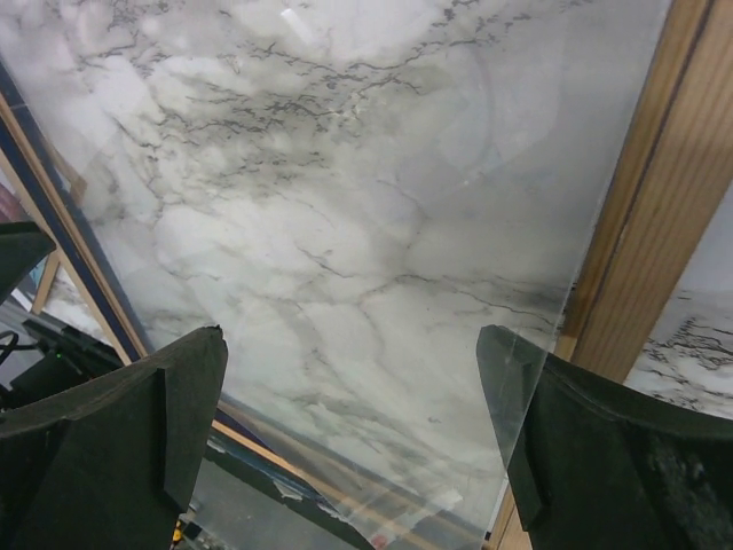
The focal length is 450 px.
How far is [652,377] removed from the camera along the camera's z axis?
0.489ft

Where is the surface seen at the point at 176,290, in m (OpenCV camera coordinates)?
(-0.125, 0.008, 0.291)

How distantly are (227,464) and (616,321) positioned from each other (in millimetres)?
452

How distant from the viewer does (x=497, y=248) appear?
0.150m

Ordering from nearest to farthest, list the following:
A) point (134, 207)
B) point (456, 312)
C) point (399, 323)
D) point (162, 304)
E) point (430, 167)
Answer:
point (430, 167)
point (456, 312)
point (399, 323)
point (134, 207)
point (162, 304)

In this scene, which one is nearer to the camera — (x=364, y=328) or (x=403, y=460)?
(x=364, y=328)

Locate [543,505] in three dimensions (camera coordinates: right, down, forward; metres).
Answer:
(0.038, 0.050, 0.097)

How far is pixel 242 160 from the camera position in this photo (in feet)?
0.616

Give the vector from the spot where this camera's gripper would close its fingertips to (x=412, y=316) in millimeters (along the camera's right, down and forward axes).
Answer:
(24, -3, 43)

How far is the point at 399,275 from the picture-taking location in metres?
0.181

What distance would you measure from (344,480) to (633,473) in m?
0.305

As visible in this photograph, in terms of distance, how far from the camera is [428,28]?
0.120m

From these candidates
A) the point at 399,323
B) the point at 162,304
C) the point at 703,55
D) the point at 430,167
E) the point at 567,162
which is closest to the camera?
the point at 703,55

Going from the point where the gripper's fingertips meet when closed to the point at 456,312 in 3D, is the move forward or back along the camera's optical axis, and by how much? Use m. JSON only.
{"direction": "forward", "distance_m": 0.028}

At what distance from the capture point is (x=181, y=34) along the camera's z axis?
16.4 centimetres

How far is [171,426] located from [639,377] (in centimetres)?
14.7

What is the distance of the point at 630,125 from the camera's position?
0.358ft

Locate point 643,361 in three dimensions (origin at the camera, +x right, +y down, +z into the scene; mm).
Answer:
(91, 28, 148)

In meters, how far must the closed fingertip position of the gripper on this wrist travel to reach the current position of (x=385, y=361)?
0.076

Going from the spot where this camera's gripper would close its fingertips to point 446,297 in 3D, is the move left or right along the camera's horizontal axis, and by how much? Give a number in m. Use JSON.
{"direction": "right", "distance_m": 0.036}

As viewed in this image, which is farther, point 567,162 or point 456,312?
point 456,312

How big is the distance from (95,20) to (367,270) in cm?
15.1

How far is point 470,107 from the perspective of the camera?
12.7cm

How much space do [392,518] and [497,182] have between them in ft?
0.918

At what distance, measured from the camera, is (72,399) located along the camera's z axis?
8.6 cm

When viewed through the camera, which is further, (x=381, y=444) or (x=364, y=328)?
(x=381, y=444)

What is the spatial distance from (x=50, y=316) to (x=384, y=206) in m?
0.516
